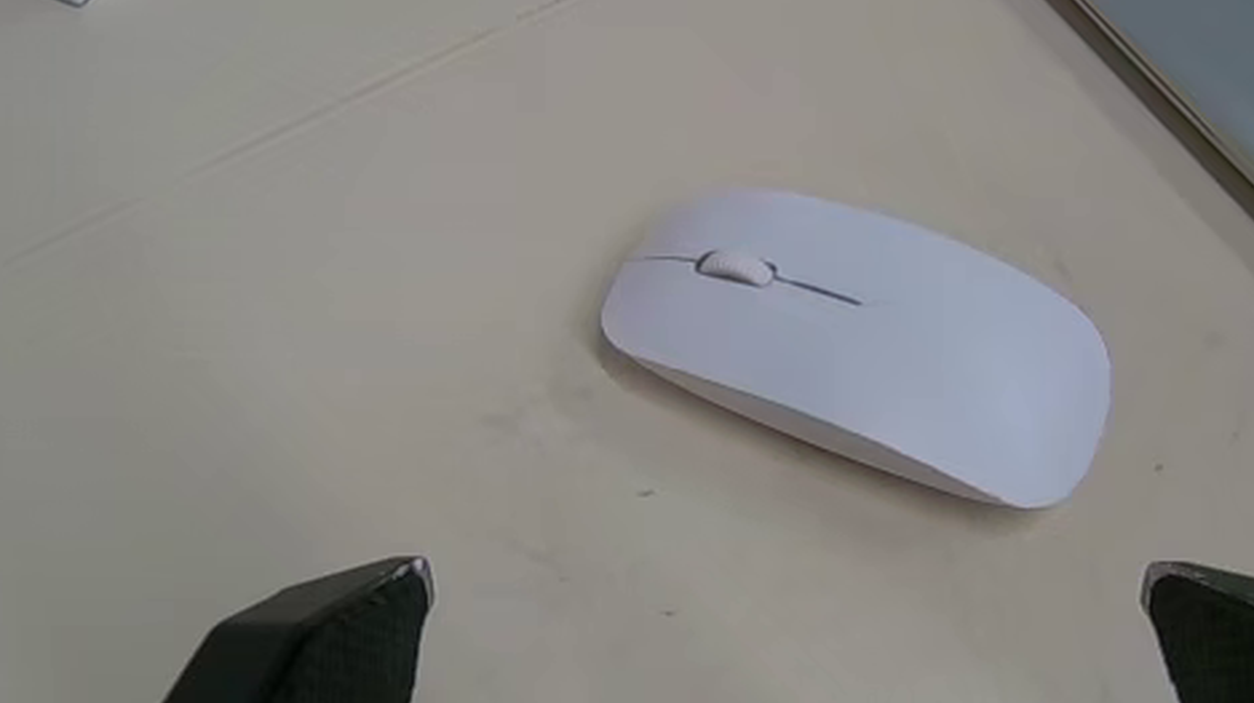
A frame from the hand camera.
How long is the white mouse at (851,330)? I need it in metres. A rough figure will do. Just the number.
Answer: 0.11
